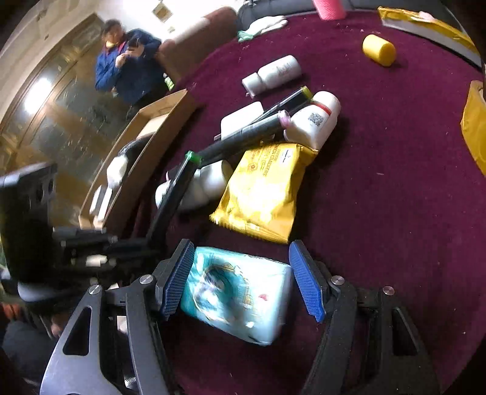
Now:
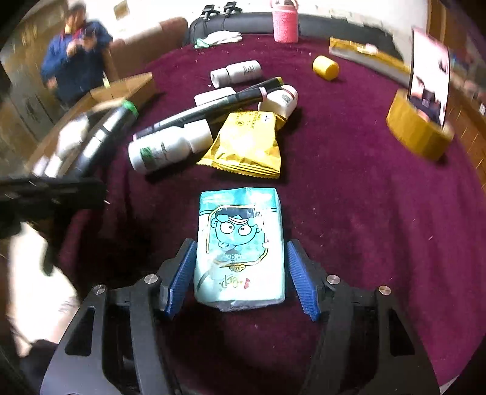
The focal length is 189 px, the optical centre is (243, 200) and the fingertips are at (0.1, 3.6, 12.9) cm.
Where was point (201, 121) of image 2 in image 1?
[217, 164]
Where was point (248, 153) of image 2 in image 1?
[254, 214]
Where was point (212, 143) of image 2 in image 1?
[223, 194]
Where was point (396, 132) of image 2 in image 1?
[472, 151]
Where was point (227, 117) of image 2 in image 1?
[242, 157]
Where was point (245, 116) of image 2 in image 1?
[261, 155]
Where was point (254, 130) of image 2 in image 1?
[267, 178]
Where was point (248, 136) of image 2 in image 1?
[257, 188]
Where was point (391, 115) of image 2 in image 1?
[465, 122]
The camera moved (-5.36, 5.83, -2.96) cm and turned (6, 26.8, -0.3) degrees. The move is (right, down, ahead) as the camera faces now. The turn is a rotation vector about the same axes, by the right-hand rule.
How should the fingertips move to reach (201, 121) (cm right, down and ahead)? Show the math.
Match in image 1: (217, 164)
Lens distortion: small
Corrected for the turn = (217, 164) rotated by (-6, -26.8, 0.3) degrees = (114, 179)
Parallax in x = 114 - 201 = -87 px
Pixels from centre = 114 - 243 = -129 px
Depth = (focal length · move right - pixels from centre · move ahead) / parallax = (189 · (-5.36) - (-129) · (-2.96)) / (-87) = (-1013.04 - 381.84) / (-87) = -1394.88 / (-87) = 16.0 cm
Right of the camera ≈ -3.8 cm
Down from the camera ≈ -7.2 cm
Offset = (right, down, depth) - fingertips = (-3.8, -7.2, 16.0) - (0.1, 3.6, 12.9) = (-3.9, -10.8, 3.1) cm
Between the fingers? no
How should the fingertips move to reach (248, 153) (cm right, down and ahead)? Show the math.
Match in image 1: (254, 214)
Lens distortion: small
Corrected for the turn = (254, 214) rotated by (-6, -26.8, 0.3) degrees = (160, 236)
Parallax in x = 160 - 248 = -88 px
Pixels from centre = 160 - 243 = -83 px
Depth = (focal length · move right - pixels from centre · move ahead) / parallax = (189 · (-5.36) - (-83) · (-2.96)) / (-88) = (-1013.04 - 245.68) / (-88) = -1258.72 / (-88) = 14.3 cm
Right of the camera = (x - centre x) · depth / focal length = (248 - 243) · 14.3 / 189 = 0.4 cm
Down from the camera = (y - centre y) · depth / focal length = (153 - 200) · 14.3 / 189 = -3.6 cm
Offset = (right, down, depth) - fingertips = (0.4, -3.6, 14.3) - (0.1, 3.6, 12.9) = (0.3, -7.2, 1.4) cm
Between the fingers? no
